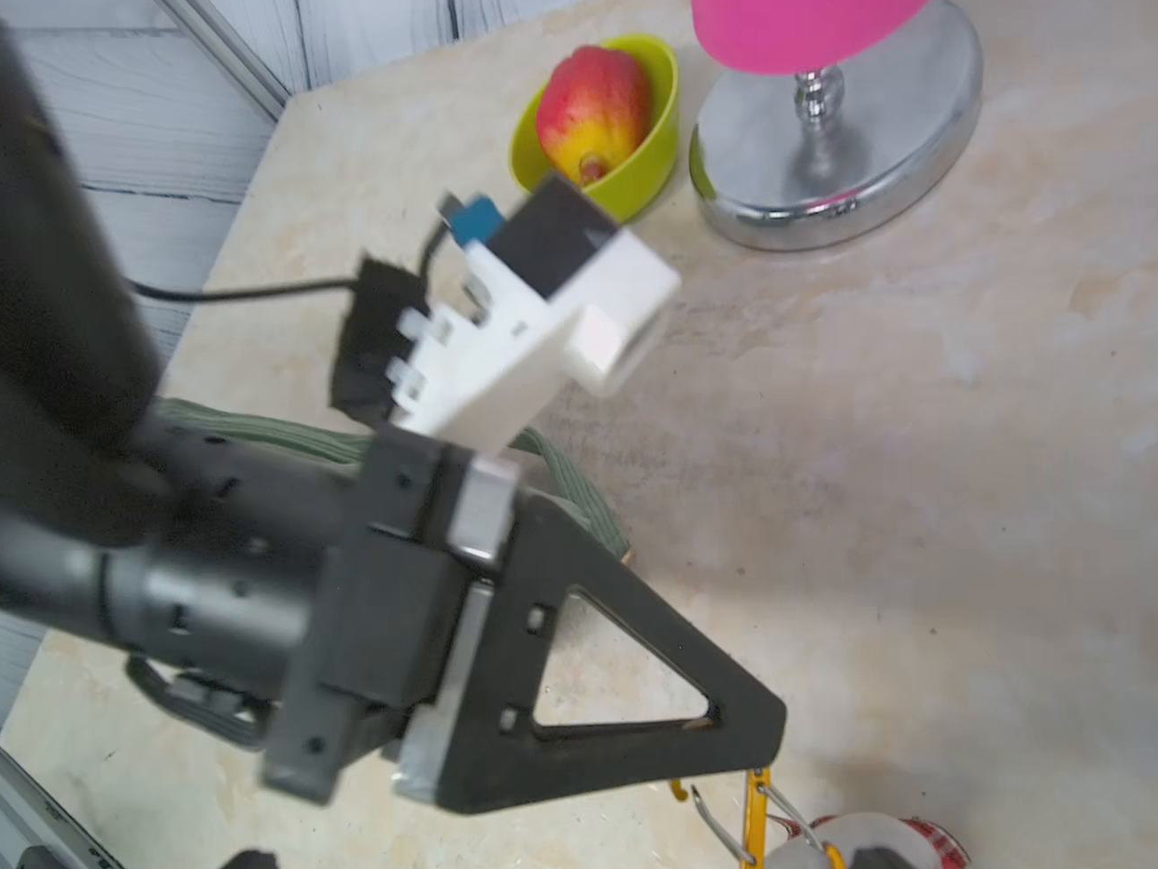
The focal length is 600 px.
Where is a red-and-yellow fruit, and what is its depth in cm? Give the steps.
Position in the image: (598, 101)
Edges: (555, 69), (630, 152)
Size in pixels = sqrt((630 - 555)^2 + (152 - 69)^2) = 112 px
True size: about 6.1 cm
Distance from the camera = focal length * true size / size in pixels = 600 * 6.1 / 112 = 32.7 cm
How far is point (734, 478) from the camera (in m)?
0.294
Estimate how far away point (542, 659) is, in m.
0.121
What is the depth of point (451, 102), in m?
0.508
